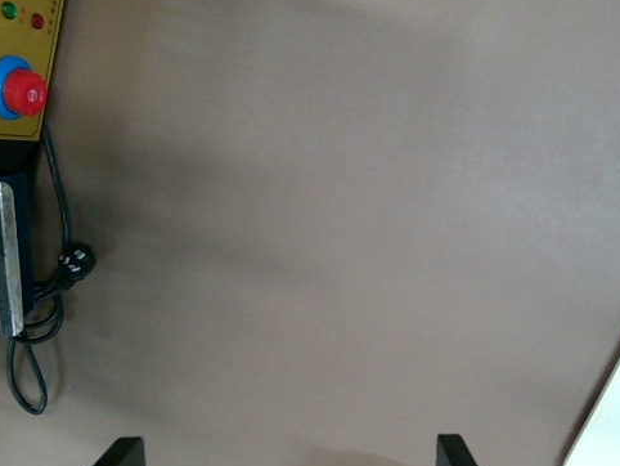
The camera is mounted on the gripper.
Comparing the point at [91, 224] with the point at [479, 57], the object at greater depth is the point at [91, 224].
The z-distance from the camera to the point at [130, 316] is 55.8 centimeters.
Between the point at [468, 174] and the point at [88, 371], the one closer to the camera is the point at [468, 174].
